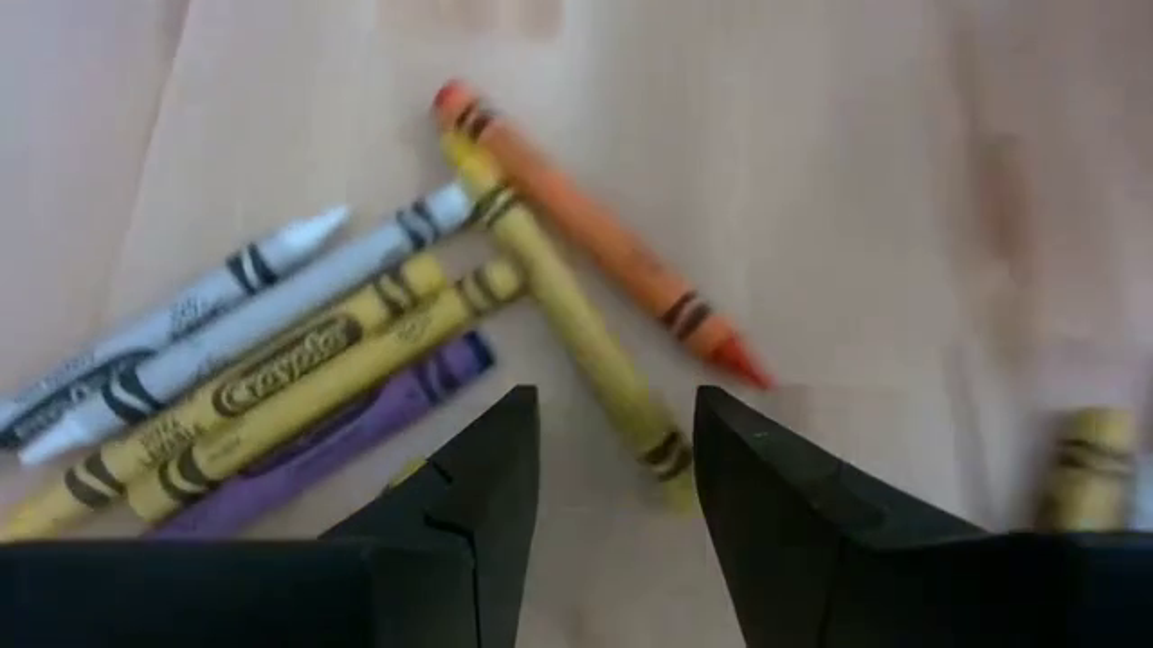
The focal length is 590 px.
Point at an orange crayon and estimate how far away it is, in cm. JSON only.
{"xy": [604, 234], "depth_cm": 11.9}
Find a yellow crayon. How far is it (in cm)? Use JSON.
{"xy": [577, 333], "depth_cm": 11.5}
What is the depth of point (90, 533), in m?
0.101
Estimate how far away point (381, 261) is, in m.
0.116
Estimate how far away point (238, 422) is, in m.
0.105
